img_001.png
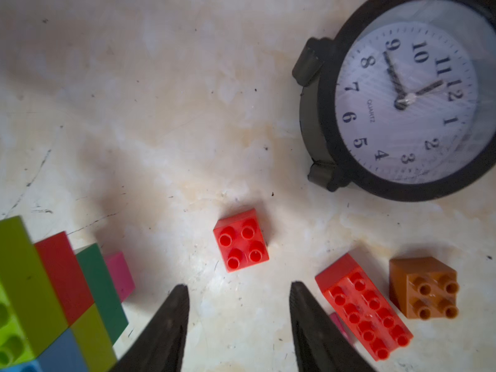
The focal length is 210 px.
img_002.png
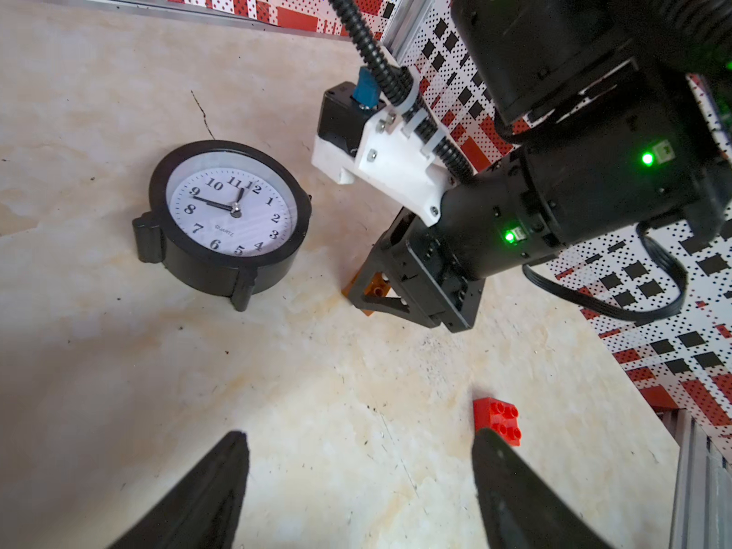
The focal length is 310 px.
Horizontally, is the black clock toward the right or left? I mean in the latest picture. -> left
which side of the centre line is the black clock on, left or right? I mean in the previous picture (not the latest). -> right
